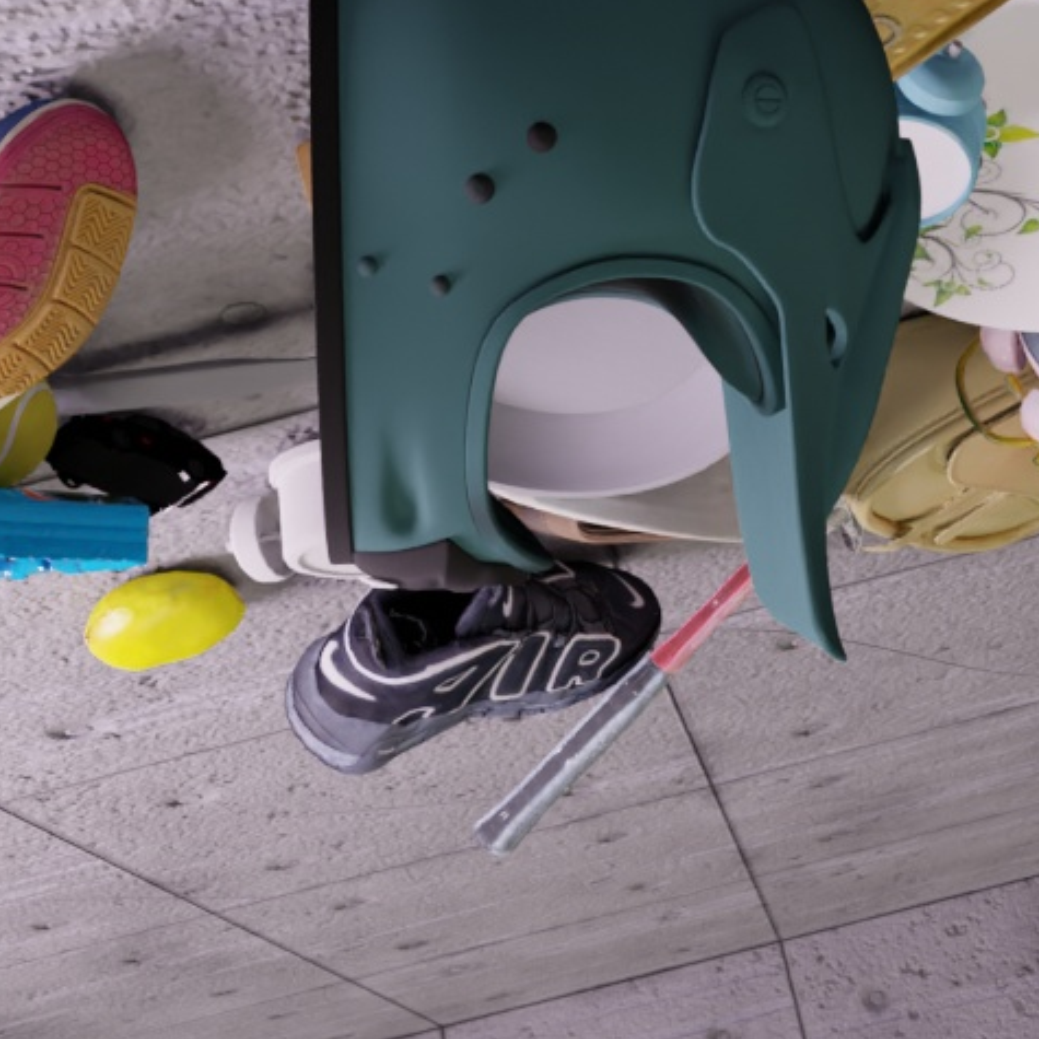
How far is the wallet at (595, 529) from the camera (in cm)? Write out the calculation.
Edges: (500, 498), (676, 539)
Actual span ≈ 10.5 cm
Span in pixels = √((676 − 500)² + (539 − 498)²) = 181 px
Focal length ≈ 2010 px
Depth = focal length × actual span ÷ span in pixels = 2010 × 10.5 ÷ 181 = 116.6 cm
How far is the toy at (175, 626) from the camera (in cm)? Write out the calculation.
Edges: (84, 641), (240, 597)
Actual span ≈ 9.5 cm
Span in pixels = √((240 − 84)² + (641 − 597)²) = 162 px
Depth = focal length × actual span ÷ span in pixels = 2010 × 9.5 ÷ 162 = 117.9 cm
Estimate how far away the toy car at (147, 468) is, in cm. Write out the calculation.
Edges: (57, 428), (221, 481)
Actual span ≈ 8.4 cm
Span in pixels = √((221 − 57)² + (481 − 428)²) = 172 px
Depth = focal length × actual span ÷ span in pixels = 2010 × 8.4 ÷ 172 = 98.2 cm
